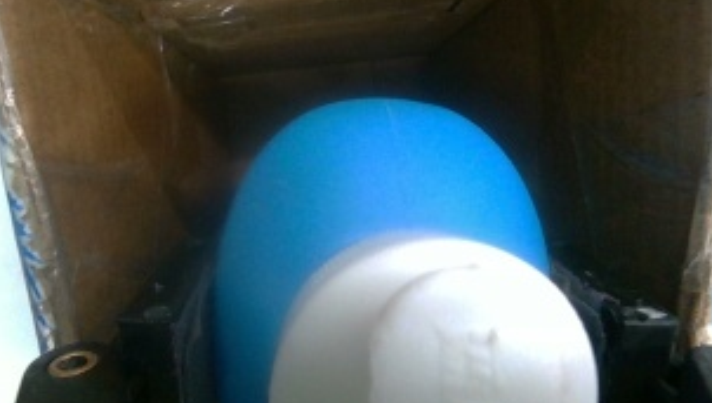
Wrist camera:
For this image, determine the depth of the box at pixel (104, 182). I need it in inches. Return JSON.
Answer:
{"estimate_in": 3.6}
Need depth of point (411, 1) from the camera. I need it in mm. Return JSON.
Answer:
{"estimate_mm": 147}
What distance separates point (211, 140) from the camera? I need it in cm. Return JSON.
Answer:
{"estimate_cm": 18.4}
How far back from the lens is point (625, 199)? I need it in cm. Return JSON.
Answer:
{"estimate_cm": 9.6}
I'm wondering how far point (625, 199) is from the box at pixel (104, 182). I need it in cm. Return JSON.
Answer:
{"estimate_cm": 9.5}
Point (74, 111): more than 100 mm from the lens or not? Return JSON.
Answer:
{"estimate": false}
